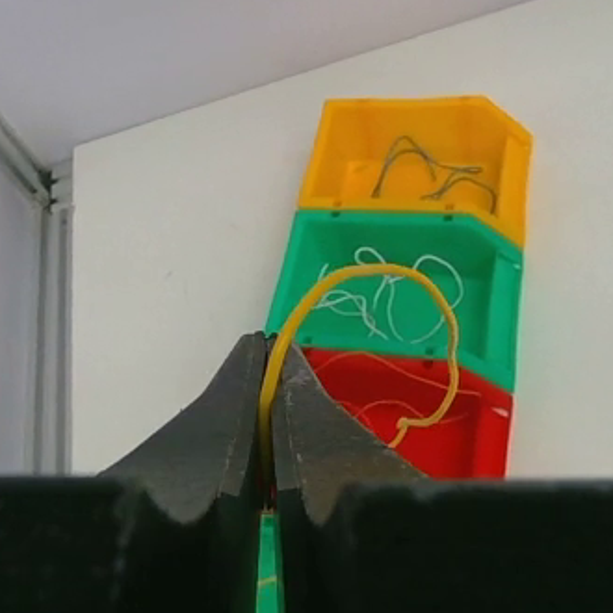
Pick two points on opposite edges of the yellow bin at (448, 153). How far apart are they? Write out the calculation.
True span ≈ 18.4 cm
Opposite edges: (316, 139), (527, 175)
Span in pixels = √((527 - 316)² + (175 - 139)²) = 214 px
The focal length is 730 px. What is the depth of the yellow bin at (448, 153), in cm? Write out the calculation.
Distance = focal length × true span / span in pixels = 730 × 18.4 / 214 = 62.8 cm
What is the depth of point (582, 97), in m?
0.681
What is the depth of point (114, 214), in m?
0.765
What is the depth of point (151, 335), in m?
0.673
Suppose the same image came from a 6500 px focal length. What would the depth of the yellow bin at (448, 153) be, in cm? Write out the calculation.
Distance = focal length × true span / span in pixels = 6500 × 18.4 / 214 = 558.9 cm
